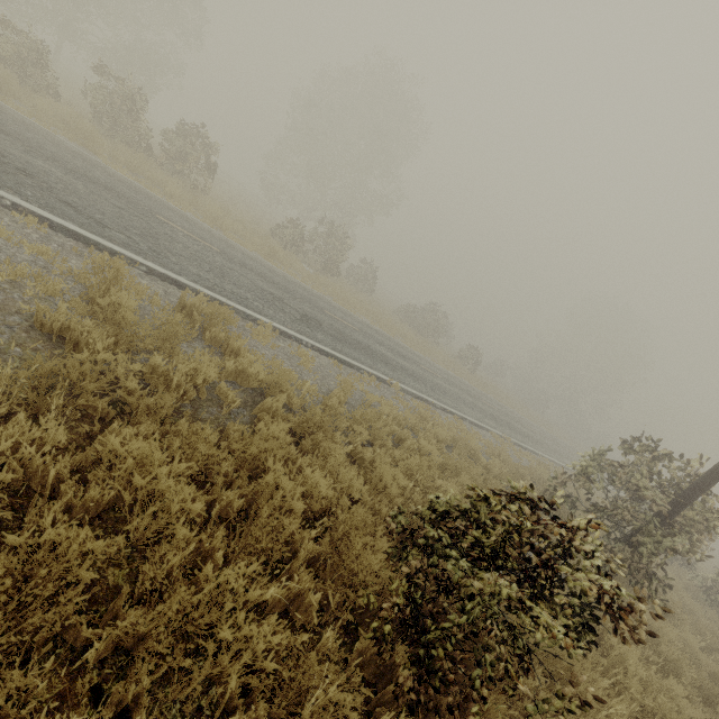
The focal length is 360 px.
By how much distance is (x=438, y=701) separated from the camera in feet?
9.51

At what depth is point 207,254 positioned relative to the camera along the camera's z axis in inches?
373

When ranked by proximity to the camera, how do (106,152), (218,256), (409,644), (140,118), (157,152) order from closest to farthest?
(409,644), (218,256), (106,152), (140,118), (157,152)

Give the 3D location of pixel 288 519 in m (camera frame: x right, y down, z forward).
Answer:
(-0.70, 1.58, 3.54)

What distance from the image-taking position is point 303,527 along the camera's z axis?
413 centimetres

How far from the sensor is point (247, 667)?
100 inches

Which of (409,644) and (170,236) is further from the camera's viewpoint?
(170,236)

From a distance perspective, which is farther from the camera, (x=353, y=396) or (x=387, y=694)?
(x=353, y=396)

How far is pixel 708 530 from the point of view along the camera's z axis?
8.45m

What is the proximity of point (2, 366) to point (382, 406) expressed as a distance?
6.22 metres

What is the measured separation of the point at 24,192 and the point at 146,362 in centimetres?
418

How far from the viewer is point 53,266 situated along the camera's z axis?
196 inches

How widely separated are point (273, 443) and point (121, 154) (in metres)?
16.2

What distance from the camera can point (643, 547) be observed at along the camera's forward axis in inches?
304

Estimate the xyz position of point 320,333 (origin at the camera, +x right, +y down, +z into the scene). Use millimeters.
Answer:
(-1116, -760, 10352)

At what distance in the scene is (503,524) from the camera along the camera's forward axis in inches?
135

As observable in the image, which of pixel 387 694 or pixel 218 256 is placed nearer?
pixel 387 694

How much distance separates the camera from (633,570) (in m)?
7.83

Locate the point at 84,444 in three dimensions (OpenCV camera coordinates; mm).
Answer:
(-2506, 774, 3279)

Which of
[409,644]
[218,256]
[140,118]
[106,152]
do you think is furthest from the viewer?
[140,118]
